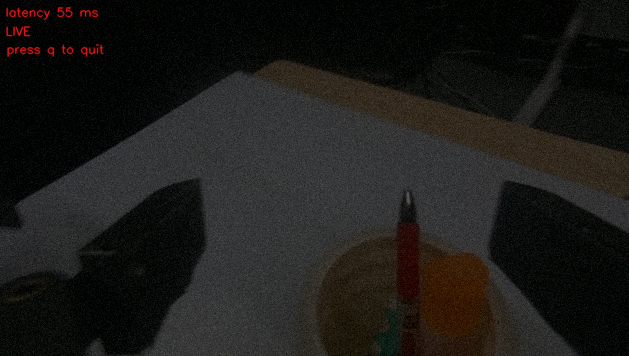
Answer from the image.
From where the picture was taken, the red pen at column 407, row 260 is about 162 millimeters away.
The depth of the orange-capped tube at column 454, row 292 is 137 millimeters.
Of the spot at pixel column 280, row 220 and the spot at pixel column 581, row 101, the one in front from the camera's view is the spot at pixel column 280, row 220.
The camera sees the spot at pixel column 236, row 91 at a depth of 496 millimeters.
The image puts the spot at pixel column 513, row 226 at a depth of 81 millimeters.
